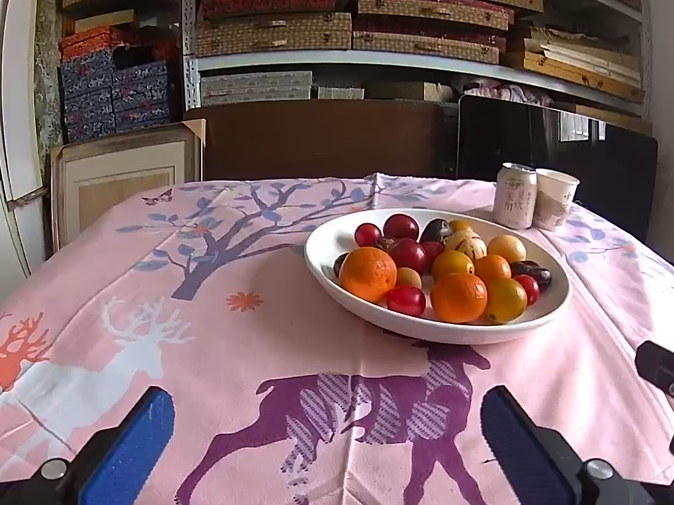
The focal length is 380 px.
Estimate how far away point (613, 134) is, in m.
1.04
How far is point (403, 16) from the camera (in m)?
1.02
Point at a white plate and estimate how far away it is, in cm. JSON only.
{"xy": [329, 240], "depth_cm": 38.7}
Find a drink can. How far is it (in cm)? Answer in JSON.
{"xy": [513, 210], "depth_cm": 49.2}
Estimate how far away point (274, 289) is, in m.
0.35
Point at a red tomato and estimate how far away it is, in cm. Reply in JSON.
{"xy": [408, 301], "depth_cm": 27.6}
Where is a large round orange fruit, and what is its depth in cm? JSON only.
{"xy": [367, 273], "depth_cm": 28.1}
